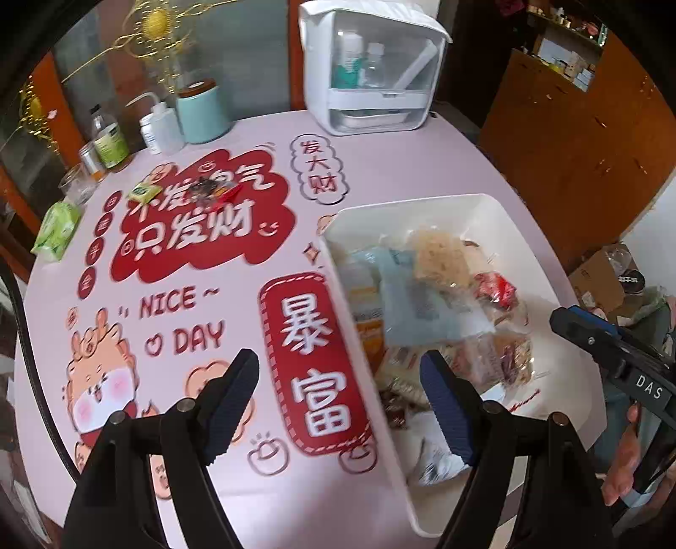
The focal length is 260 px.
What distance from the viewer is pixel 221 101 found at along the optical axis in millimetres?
415

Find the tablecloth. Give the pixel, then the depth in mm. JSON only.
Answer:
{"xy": [190, 304], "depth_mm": 292}

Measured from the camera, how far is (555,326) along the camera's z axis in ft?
0.426

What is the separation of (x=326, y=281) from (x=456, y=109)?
10.406 ft

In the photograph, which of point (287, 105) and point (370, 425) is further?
point (287, 105)

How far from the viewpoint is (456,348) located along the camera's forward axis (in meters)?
0.238

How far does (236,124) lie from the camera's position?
1.642 ft

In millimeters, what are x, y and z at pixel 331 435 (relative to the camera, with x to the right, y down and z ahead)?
(-5, 152, 235)

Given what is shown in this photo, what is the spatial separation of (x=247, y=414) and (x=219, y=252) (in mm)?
213

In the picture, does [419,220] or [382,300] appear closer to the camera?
[382,300]

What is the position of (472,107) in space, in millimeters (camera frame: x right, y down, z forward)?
(1490, -1952, 2052)

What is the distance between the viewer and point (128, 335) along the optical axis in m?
0.263

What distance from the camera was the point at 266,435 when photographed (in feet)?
0.758

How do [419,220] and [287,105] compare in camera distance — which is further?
[287,105]

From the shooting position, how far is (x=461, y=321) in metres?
0.234

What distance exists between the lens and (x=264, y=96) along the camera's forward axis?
20.30 inches

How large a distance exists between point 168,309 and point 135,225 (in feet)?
0.669

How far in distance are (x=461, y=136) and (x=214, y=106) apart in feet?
1.934
